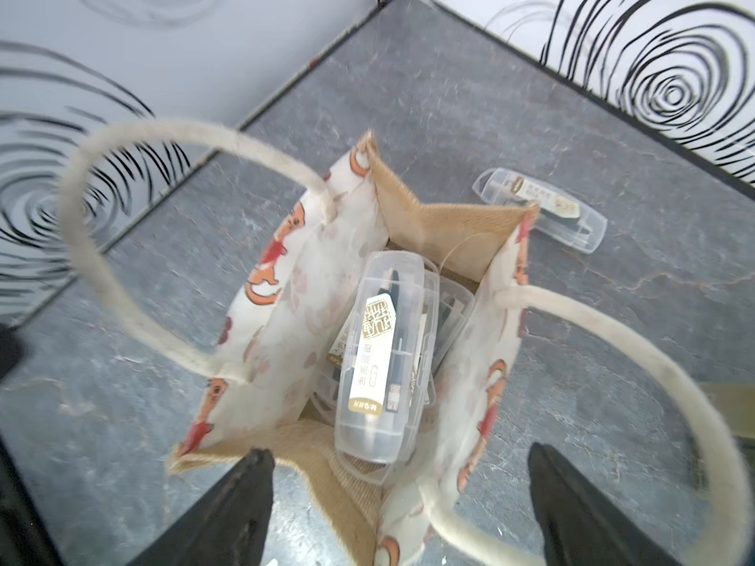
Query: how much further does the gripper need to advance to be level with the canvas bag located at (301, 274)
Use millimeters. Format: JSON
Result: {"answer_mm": 148}
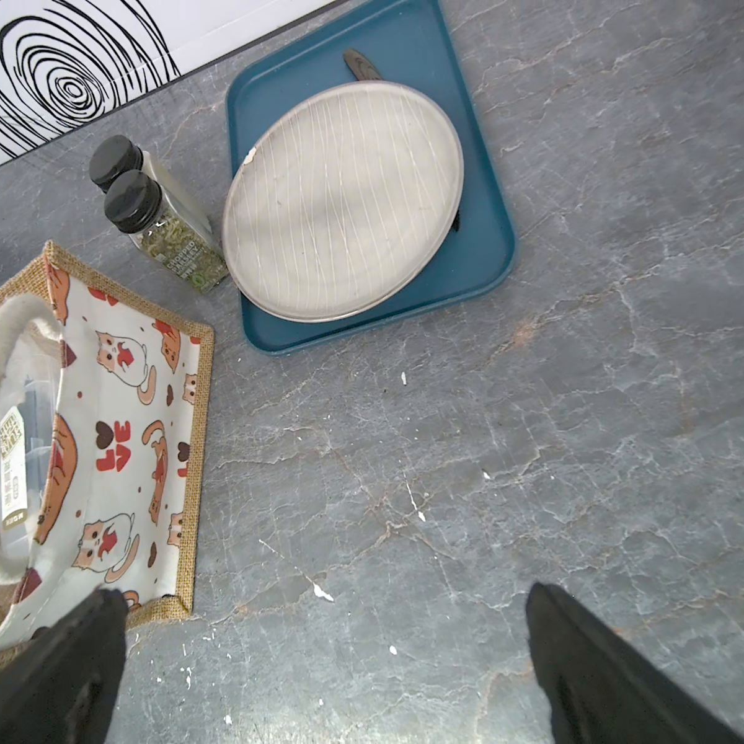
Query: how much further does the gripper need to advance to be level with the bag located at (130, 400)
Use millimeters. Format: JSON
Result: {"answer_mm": 172}
